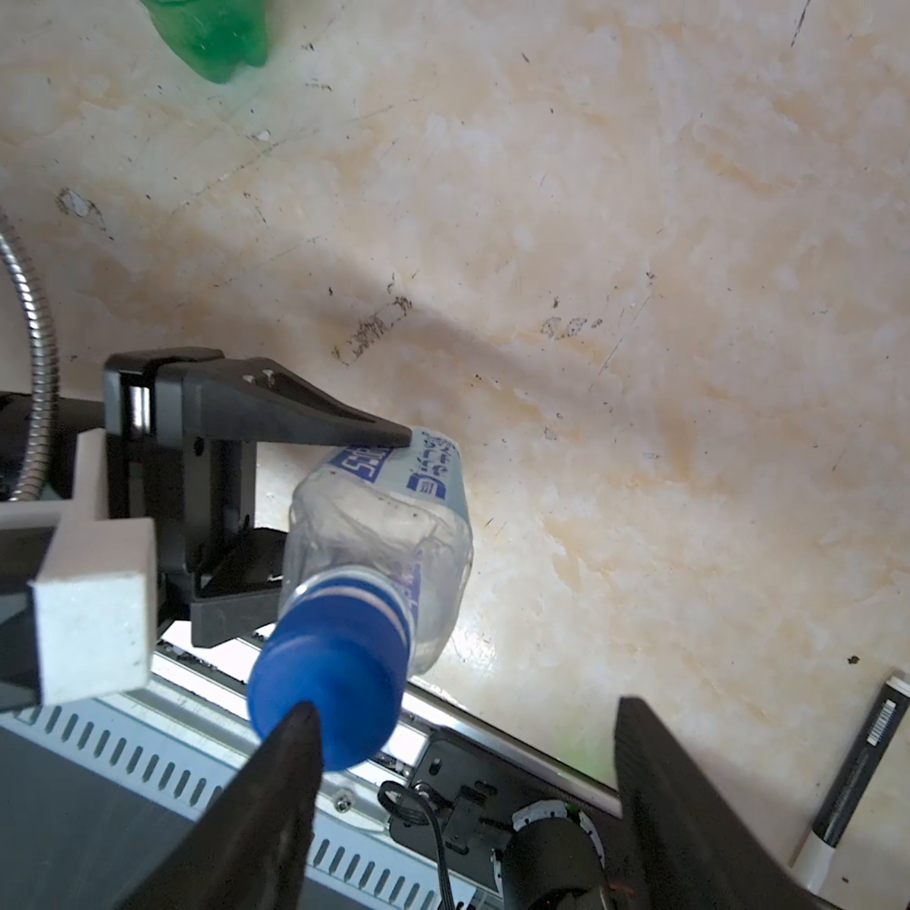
[INFO] distance, fingertips to the bottle seen at 381,547 (centimetres): 6.4
[INFO] distance, fingertips to the blue cap seen at 336,652 (centimetres): 3.0
